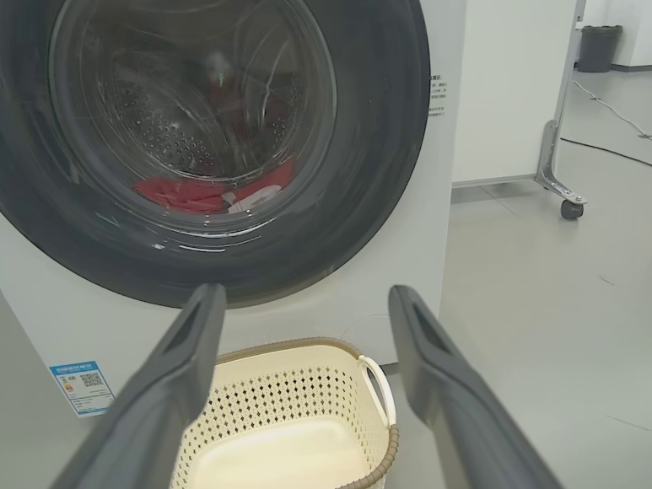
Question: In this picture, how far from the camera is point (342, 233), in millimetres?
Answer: 497 millimetres.

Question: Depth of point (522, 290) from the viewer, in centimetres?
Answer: Its depth is about 87.1 centimetres.

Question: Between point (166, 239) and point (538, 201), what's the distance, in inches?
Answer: Approximately 43.8 inches.

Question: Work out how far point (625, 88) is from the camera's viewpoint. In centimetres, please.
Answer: It's roughly 242.9 centimetres from the lens.

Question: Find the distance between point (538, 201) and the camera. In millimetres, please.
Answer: About 1232 millimetres from the camera.

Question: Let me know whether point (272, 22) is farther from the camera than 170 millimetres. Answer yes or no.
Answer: Yes

